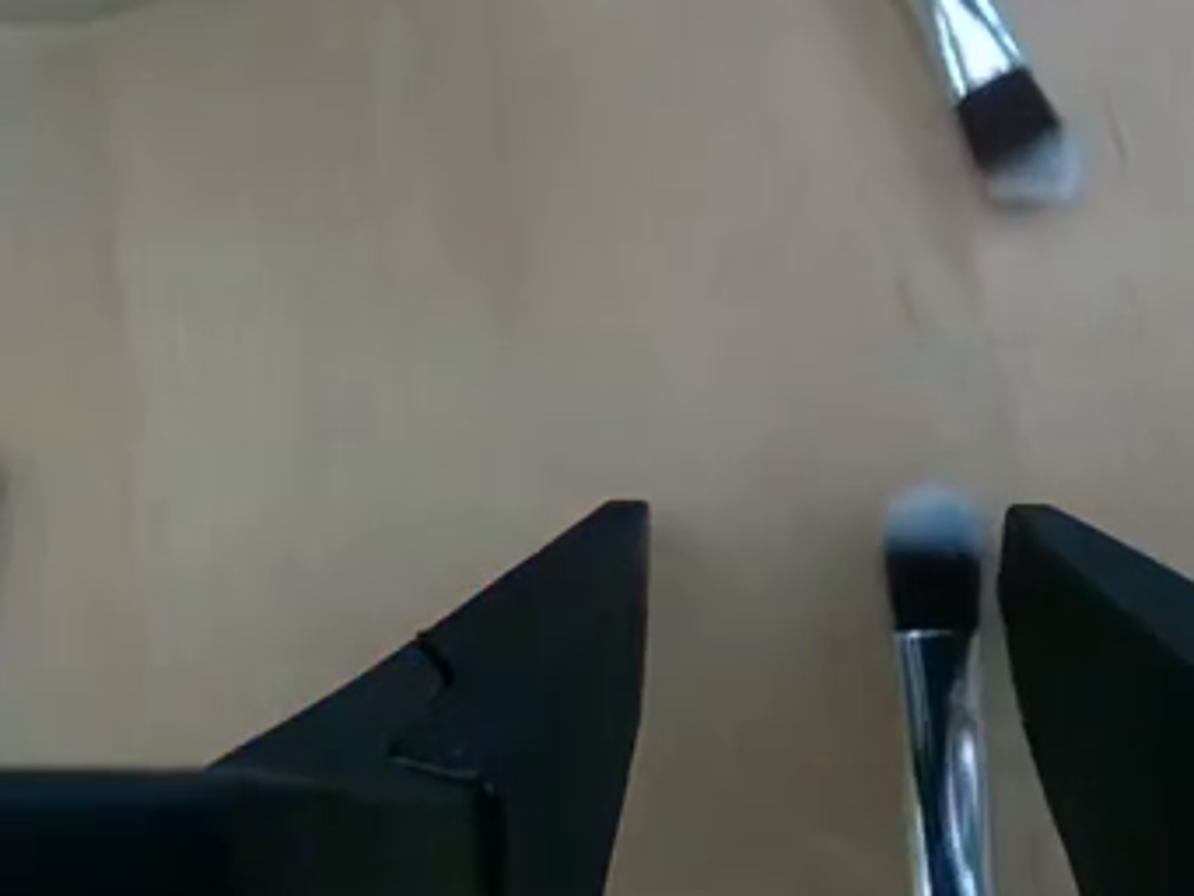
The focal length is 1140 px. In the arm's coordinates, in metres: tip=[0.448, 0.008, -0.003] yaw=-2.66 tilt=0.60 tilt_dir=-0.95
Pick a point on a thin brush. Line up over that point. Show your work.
Thin brush: at (936, 537)
Spot straight below the gripper: (823, 554)
Error right in the image ≈ 0.011 m
Error up in the image ≈ 0.001 m
Image right, in the arm's axes = (cos(yaw), sin(yaw)) = (cos(-2.66), sin(-2.66)) = (-0.886, -0.463)
Image up, in the arm's axes = (-sin(yaw), cos(yaw)) = (0.463, -0.886)
Move = error right * image right + error up * image up = 0.011 * (-0.886, -0.463) + 0.001 * (0.463, -0.886) = (-0.009, -0.006) m
Goal = tip + move = (0.448, 0.008) + (-0.009, -0.006) = (0.439, 0.002) m
Length of the move = sqrt((-0.009)^2 + (-0.006)^2) = 0.011 m
Lined up to begin with (within 0.02 m)? 0.011 < 0.02, so yes
